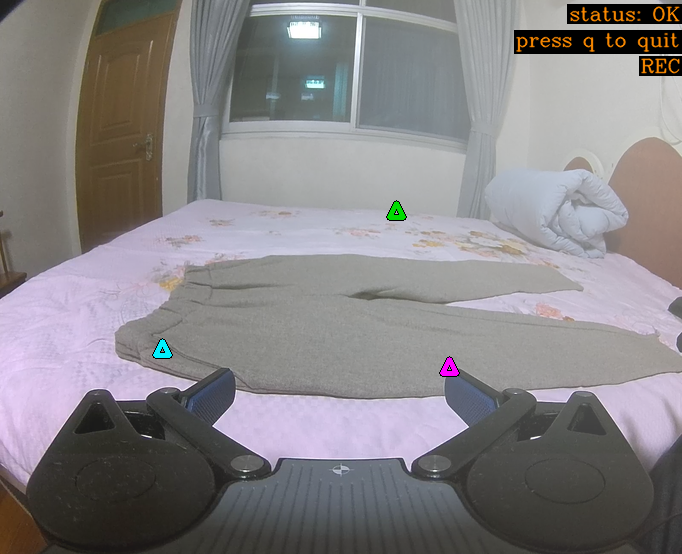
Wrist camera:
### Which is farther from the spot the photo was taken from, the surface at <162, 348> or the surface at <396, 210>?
surface at <396, 210>

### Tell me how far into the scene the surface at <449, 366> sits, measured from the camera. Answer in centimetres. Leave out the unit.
32.0

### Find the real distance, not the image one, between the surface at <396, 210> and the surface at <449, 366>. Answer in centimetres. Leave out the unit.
172.4

